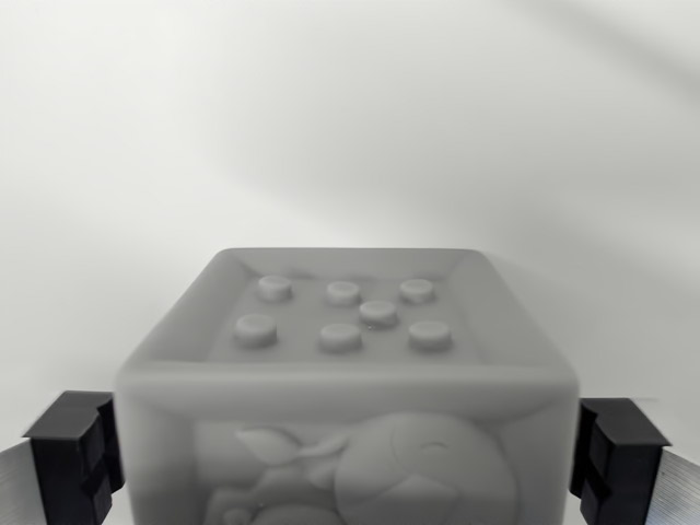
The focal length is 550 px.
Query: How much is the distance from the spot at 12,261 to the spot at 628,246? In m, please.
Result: roughly 0.123 m
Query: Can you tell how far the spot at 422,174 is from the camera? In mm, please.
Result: roughly 107 mm
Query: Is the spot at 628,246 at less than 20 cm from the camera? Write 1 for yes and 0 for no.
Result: 1
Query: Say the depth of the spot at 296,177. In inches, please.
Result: roughly 4.2 in
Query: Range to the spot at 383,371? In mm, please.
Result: roughly 67 mm
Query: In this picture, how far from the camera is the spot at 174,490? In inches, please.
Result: roughly 2.8 in
